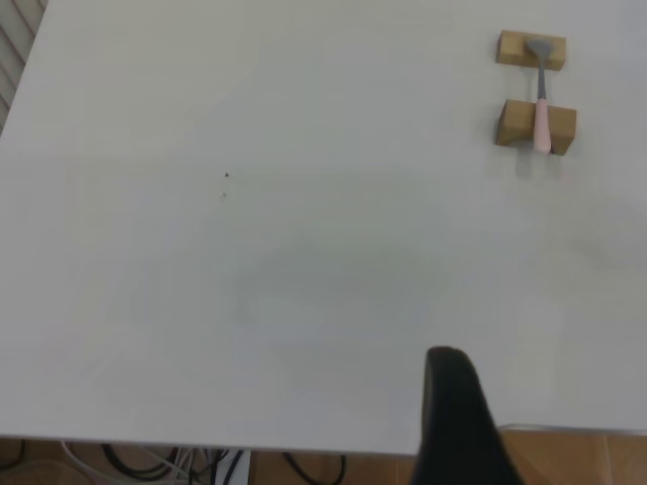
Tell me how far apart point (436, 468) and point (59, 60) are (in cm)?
66.1

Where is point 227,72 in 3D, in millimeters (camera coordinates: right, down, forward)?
(-102, -178, 621)

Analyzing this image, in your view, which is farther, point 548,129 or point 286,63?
point 286,63

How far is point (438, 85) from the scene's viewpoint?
0.606 m

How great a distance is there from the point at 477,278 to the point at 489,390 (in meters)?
0.093

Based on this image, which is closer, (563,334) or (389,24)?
(563,334)

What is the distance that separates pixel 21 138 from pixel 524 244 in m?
0.473

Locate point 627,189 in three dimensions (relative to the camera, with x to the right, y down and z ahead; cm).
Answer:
(26.1, -5.3, 54.9)

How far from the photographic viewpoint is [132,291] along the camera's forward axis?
0.521 metres

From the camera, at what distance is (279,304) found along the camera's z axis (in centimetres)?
51.2

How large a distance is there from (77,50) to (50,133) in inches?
4.13

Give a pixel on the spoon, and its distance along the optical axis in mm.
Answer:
(543, 101), 546 mm

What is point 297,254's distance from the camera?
0.532 metres

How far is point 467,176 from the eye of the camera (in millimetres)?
560

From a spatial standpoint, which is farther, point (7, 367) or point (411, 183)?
point (411, 183)

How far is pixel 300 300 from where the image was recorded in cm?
51.3

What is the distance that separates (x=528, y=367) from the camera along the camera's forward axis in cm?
48.4

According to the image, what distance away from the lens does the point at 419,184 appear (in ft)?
1.831
